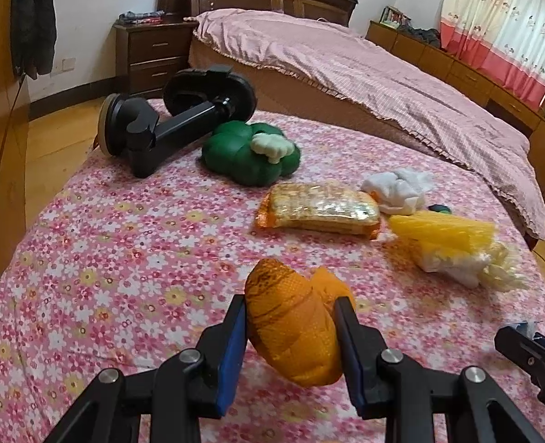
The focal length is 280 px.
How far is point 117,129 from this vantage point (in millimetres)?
217

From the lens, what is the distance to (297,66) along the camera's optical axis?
1.00 metres

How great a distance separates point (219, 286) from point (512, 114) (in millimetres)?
3217

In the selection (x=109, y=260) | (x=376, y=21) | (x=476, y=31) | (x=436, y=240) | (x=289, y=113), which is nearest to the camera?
(x=109, y=260)

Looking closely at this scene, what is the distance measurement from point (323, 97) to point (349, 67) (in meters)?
0.30

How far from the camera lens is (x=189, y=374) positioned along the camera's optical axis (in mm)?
69

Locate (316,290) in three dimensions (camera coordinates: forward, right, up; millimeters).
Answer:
(111, 18, -28)

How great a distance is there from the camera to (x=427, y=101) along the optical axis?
1015 mm

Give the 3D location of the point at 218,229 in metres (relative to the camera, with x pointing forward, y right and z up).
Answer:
(0.203, -0.039, -0.006)

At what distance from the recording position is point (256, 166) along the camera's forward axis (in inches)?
9.35

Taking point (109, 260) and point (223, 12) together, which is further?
point (223, 12)

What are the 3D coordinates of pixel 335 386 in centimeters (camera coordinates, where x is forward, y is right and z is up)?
(13.6, 3.4, -9.2)

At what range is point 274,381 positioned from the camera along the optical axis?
0.440ft

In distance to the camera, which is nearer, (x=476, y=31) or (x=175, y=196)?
(x=175, y=196)

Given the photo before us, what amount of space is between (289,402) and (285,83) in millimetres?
1122

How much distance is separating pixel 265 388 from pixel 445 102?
4.784ft

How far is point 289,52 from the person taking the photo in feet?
3.54

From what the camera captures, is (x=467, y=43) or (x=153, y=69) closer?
(x=153, y=69)

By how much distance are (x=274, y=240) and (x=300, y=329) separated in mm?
114

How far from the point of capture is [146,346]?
13.4 centimetres

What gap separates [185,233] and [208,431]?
130 millimetres

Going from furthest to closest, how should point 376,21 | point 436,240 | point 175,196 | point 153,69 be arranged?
1. point 376,21
2. point 153,69
3. point 175,196
4. point 436,240

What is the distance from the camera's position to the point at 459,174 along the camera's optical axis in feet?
1.25
